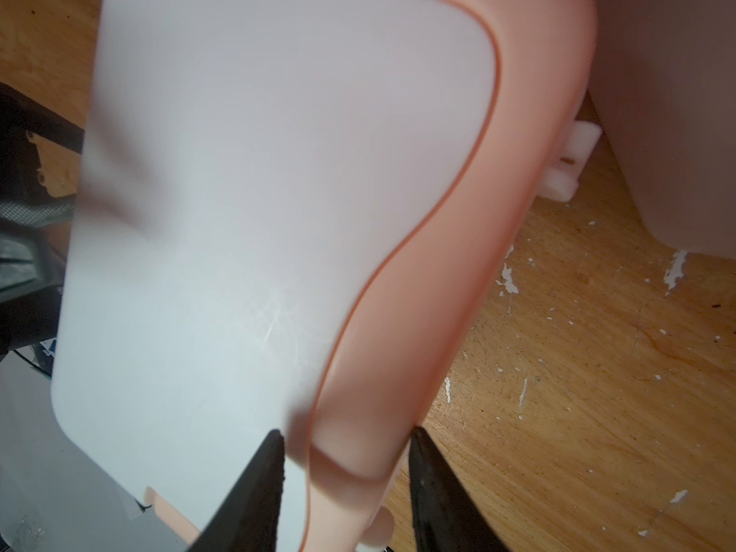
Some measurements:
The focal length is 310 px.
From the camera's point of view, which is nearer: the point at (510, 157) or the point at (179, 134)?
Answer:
The point at (510, 157).
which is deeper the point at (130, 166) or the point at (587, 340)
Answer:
The point at (587, 340).
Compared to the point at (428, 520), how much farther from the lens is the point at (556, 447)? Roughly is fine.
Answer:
About 15 cm.
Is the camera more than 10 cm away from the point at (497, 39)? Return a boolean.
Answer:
False
